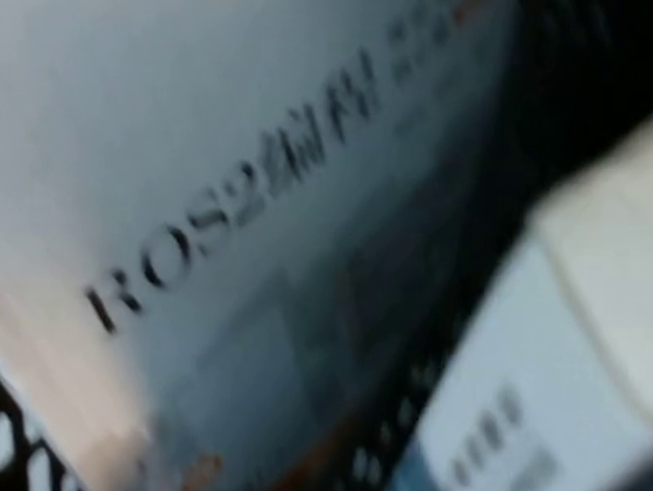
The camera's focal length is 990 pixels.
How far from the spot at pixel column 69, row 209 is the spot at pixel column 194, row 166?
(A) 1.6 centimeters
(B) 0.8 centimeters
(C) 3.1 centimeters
(C) 3.1 centimeters
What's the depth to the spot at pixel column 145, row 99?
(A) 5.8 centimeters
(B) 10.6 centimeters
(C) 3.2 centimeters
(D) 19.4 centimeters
(D) 19.4 centimeters
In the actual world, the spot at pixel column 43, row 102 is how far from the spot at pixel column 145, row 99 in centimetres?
2.3 centimeters
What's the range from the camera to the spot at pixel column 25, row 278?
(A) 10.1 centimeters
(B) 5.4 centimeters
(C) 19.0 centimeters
(C) 19.0 centimeters
